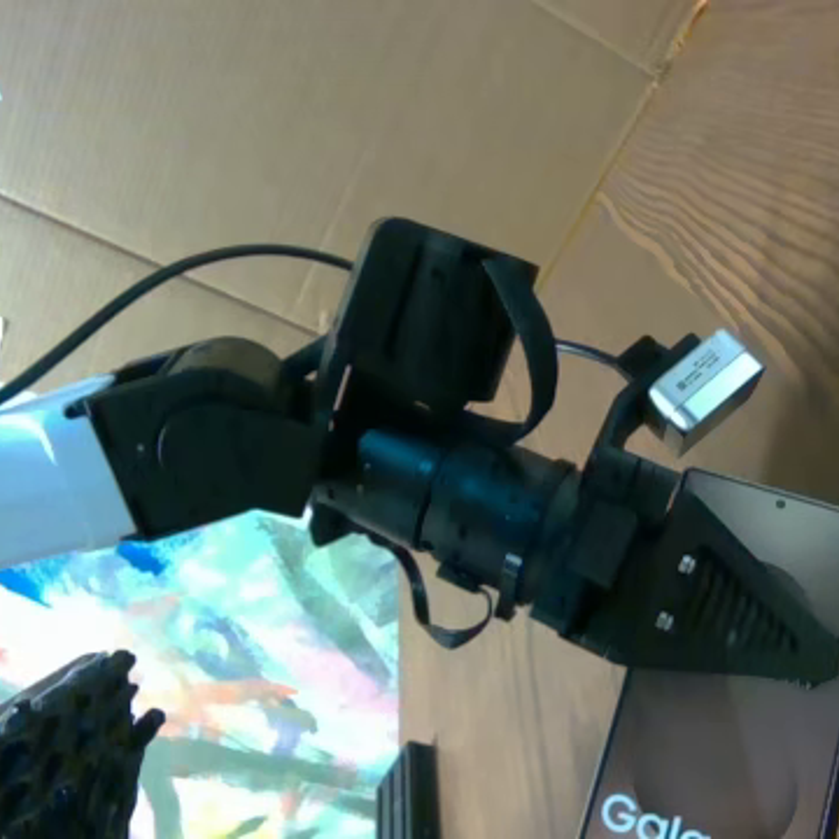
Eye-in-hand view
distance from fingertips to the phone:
0.213m
